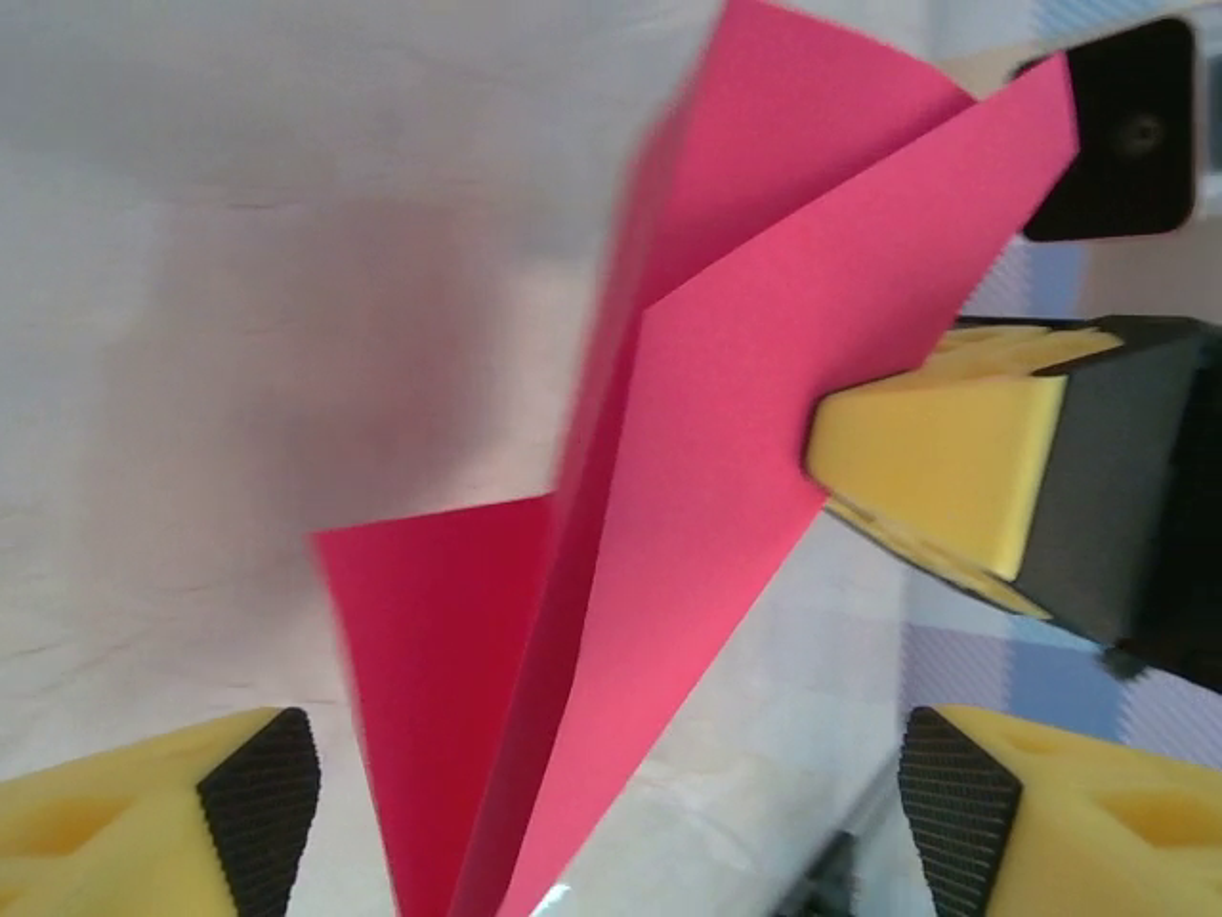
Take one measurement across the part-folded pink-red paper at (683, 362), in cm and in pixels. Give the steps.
True size ≈ 16.0 cm
Edge pixels: (374, 796), (903, 56)
Size in pixels = √((903 - 374)² + (796 - 56)²) = 910 px
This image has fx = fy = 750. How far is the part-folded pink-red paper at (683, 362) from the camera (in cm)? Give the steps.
Depth = focal length · true size / size in pixels = 750 · 16.0 / 910 = 13.2 cm
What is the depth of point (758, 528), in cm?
12.8
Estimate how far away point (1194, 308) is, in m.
0.151
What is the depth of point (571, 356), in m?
0.261
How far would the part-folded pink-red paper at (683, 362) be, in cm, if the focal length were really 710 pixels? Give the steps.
Depth = focal length · true size / size in pixels = 710 · 16.0 / 910 = 12.5 cm
